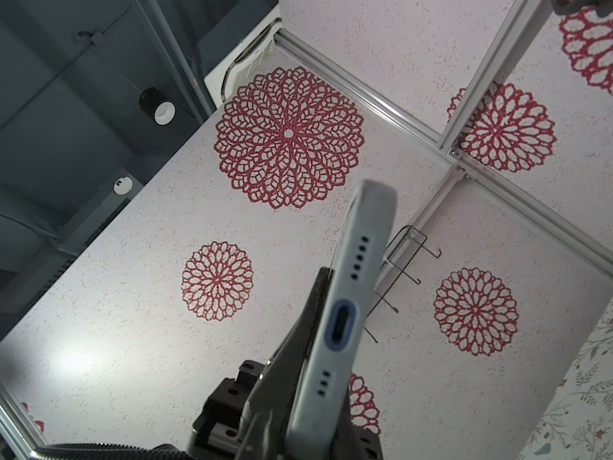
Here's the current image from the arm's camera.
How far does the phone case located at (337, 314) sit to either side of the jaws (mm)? 10 mm to the right
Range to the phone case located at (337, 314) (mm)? 83 mm
